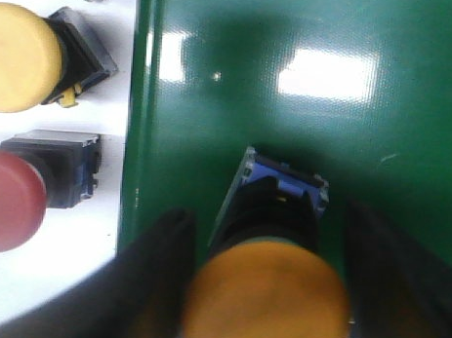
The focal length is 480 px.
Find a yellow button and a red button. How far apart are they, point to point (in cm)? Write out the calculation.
Yellow button: pixel (9, 56), depth ≈ 16.6 cm
Red button: pixel (0, 190), depth ≈ 17.3 cm
Gap in the image plane ≈ 4.8 cm
Depth gap = 17.3 - 16.6 = 0.7 cm
Distance = √(gap in the image plane² + depth gap²) = √(4.8² + 0.7²) = 4.9 cm
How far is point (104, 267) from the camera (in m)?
0.09
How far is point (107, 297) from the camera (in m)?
0.08
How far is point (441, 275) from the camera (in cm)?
8.6
